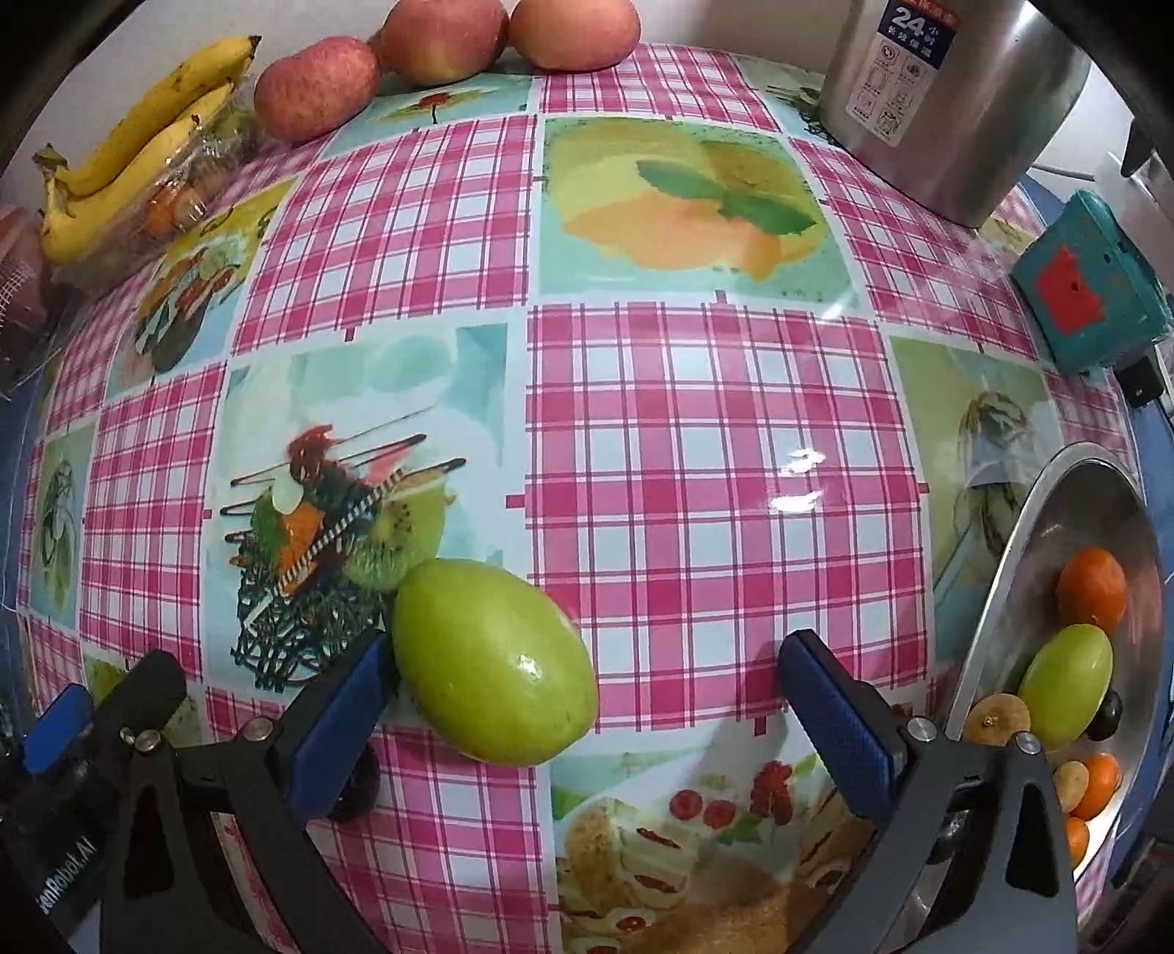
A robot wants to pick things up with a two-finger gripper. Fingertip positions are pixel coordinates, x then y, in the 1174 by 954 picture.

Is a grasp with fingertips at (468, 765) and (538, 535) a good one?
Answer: Yes

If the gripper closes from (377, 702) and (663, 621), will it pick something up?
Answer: Yes

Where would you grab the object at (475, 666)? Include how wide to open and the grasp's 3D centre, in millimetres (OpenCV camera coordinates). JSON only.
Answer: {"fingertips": [[396, 680], [626, 612]], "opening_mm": 62, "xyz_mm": [-20, 36, 104]}

